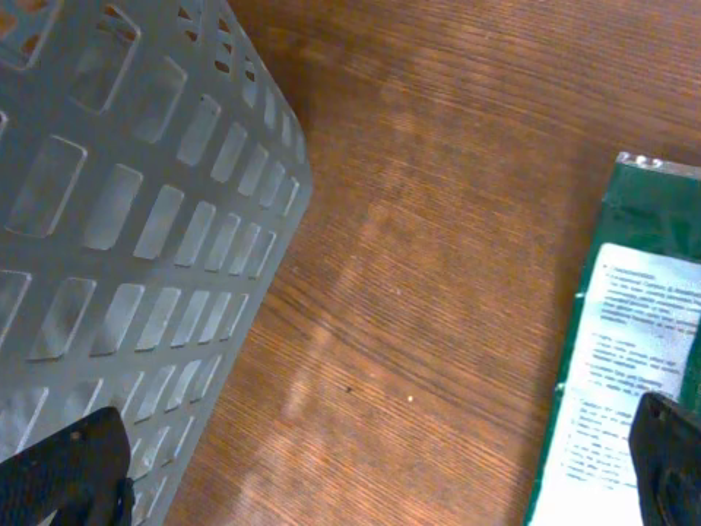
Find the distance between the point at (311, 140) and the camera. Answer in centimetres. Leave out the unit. 31.8
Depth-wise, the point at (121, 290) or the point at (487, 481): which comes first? point at (121, 290)
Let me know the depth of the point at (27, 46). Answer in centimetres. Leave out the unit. 10.7
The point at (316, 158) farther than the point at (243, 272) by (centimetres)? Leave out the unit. 6.9
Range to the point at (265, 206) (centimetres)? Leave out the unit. 23.9
